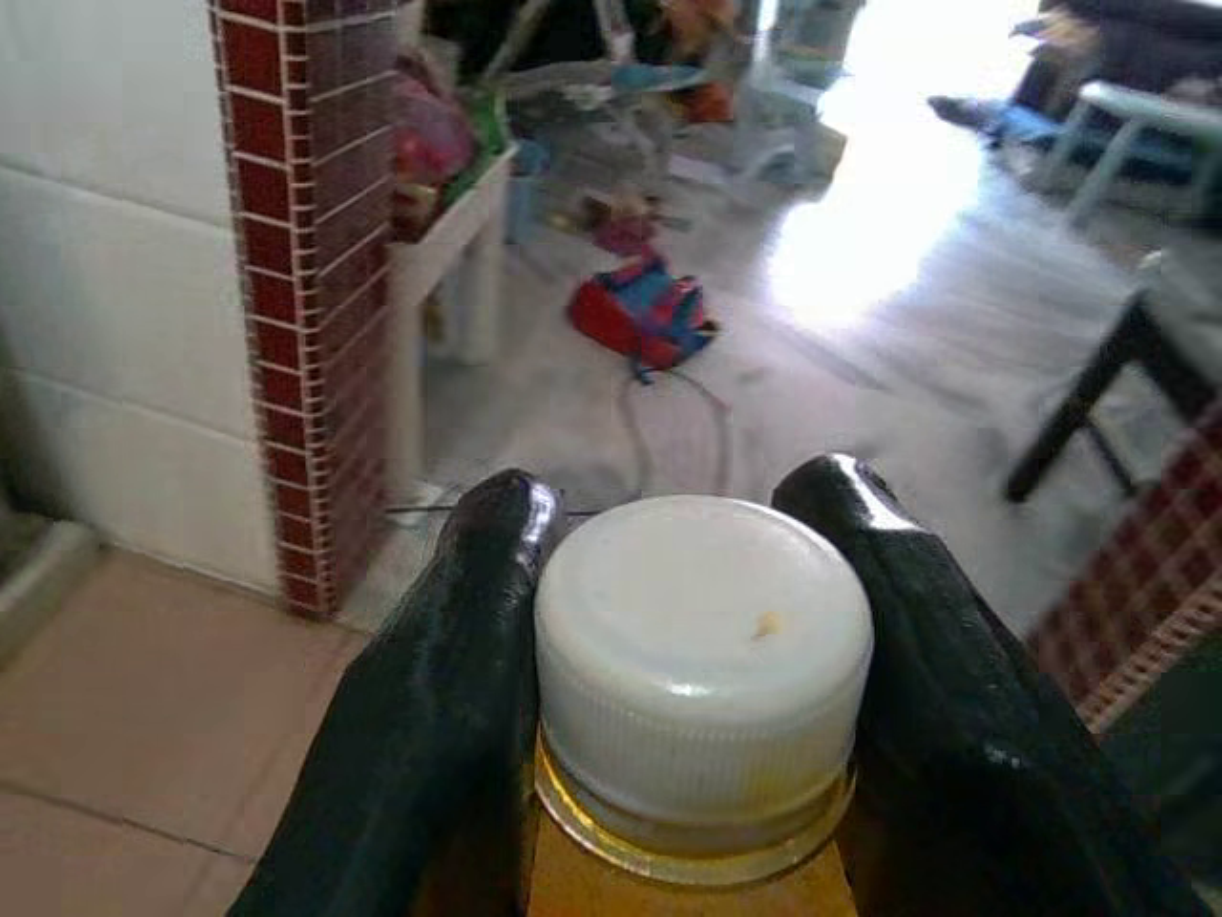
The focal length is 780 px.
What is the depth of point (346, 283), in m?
0.725
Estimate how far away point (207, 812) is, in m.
0.770
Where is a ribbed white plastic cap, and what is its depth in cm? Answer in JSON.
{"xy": [707, 639], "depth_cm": 5.9}
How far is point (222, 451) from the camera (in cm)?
81.4
